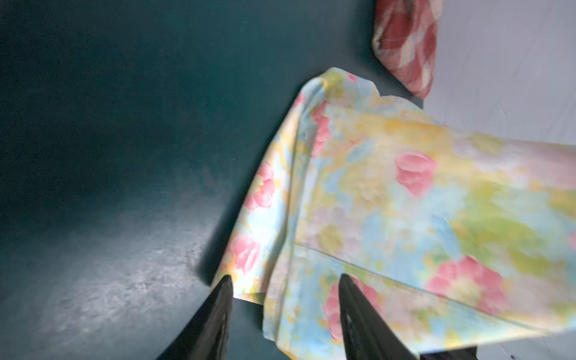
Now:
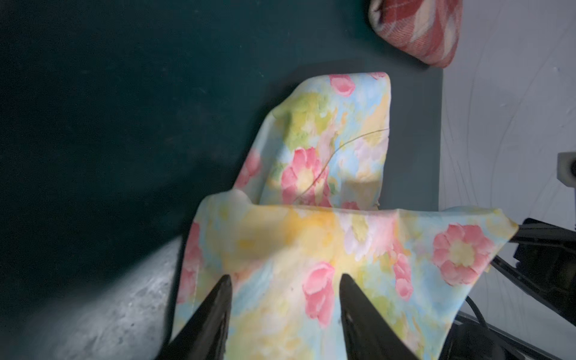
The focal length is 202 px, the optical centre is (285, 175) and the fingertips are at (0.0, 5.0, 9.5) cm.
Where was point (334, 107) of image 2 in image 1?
[346, 86]
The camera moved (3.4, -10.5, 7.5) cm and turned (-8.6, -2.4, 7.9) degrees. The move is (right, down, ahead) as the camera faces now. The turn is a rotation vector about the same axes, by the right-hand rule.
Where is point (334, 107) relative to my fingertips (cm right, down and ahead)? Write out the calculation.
In image 1: (346, 86)
Lens distortion: small
With the camera's turn undone = (346, 86) rotated by (8.6, 2.4, -7.9) degrees = (345, 36)
Shift in y = 36 - 107 = -71 px
Pixels from centre = 36 - 175 = -139 px
Depth = (focal length · move down - pixels from centre · move ahead) / shift = (202 · (-10.5) - (-139) · 7.5) / (-71) = (-2121 - (-1042.5)) / (-71) = -1078.5 / (-71) = 15.2 cm
Right of the camera ≈ 3.6 cm
Down from the camera ≈ -4.8 cm
From the fingertips = (right, down, depth) - fingertips = (3.6, -4.8, 15.2) - (0.0, 5.0, 9.5) = (3.6, -9.8, 5.7) cm
Between the fingers? no
